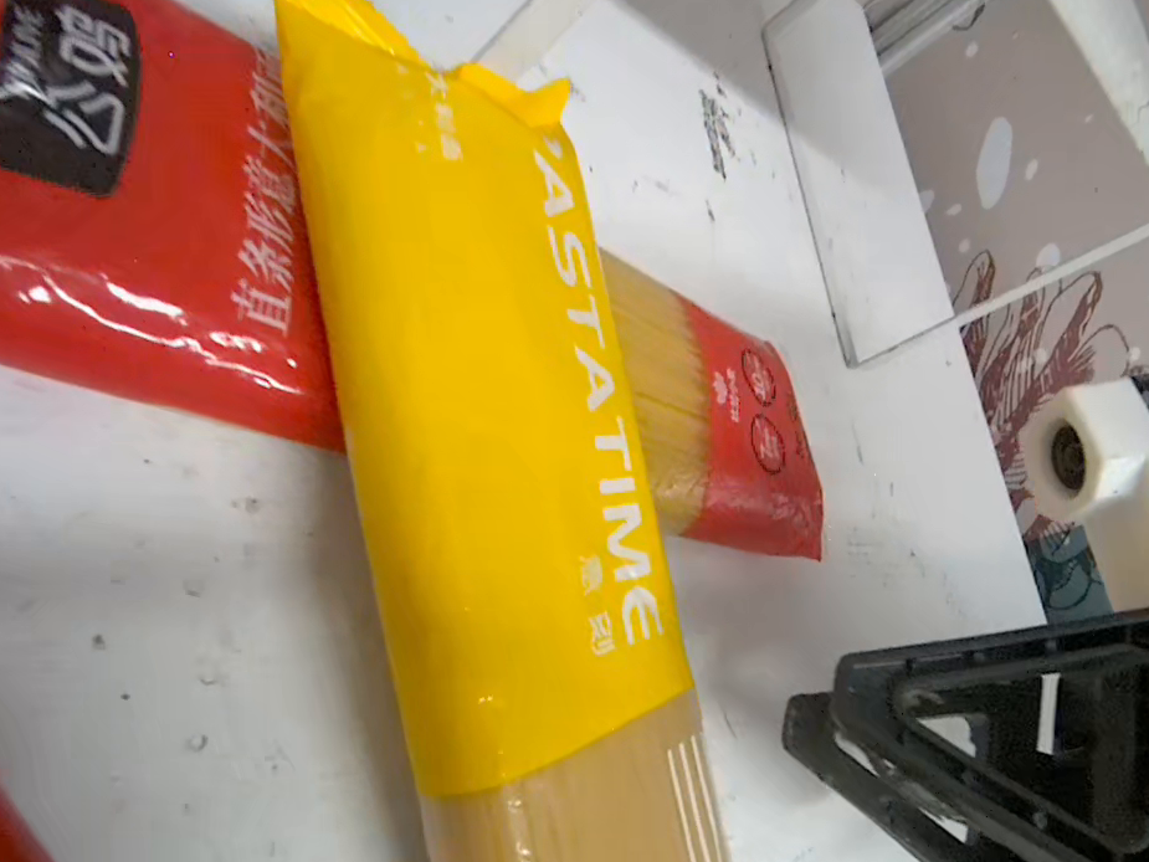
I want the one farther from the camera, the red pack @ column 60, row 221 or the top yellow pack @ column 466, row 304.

The top yellow pack is the farther one.

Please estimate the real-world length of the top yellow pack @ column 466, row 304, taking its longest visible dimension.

0.143 m.

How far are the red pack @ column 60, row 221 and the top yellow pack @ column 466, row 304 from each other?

0.072 m

